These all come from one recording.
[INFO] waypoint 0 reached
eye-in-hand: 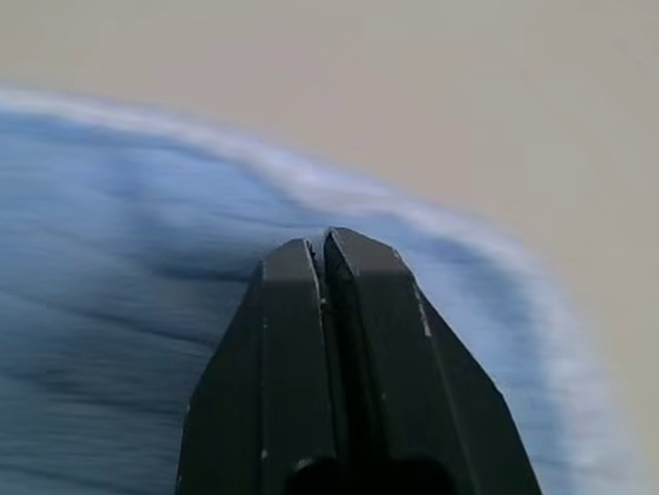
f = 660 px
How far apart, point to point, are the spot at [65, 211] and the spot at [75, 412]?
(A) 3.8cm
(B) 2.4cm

A

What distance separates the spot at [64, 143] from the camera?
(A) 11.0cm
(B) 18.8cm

A

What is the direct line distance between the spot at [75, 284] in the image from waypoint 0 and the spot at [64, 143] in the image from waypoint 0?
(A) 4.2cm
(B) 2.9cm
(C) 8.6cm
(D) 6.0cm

B

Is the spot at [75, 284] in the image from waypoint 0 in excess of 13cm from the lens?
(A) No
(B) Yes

A

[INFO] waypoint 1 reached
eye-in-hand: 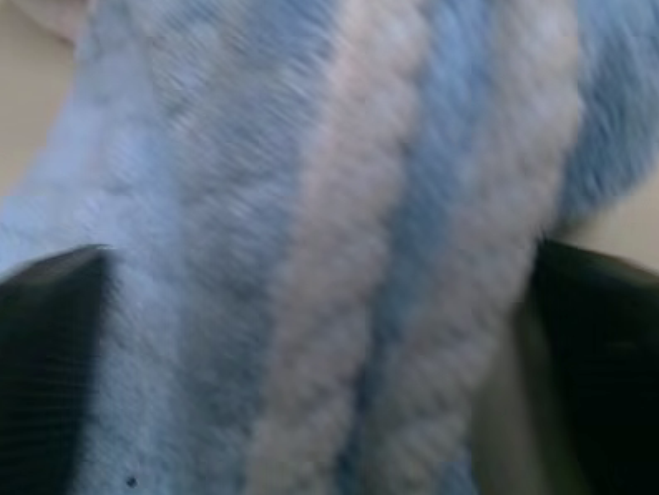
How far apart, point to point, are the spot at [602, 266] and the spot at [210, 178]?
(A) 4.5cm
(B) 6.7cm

A

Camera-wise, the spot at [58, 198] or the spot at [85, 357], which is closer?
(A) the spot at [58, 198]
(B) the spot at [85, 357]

B

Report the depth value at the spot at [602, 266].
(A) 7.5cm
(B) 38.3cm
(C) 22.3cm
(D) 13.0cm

A

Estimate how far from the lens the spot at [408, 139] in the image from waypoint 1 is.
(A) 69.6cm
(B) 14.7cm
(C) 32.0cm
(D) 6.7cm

D

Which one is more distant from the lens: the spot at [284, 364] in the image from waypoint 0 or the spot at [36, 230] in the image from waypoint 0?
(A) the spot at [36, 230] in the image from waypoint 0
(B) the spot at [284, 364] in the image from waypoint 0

A

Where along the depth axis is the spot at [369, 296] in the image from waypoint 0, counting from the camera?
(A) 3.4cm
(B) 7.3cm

B

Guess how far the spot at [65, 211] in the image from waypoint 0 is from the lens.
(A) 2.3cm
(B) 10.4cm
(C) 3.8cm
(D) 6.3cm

B

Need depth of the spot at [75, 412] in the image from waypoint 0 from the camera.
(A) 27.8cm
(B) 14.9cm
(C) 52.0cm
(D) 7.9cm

D

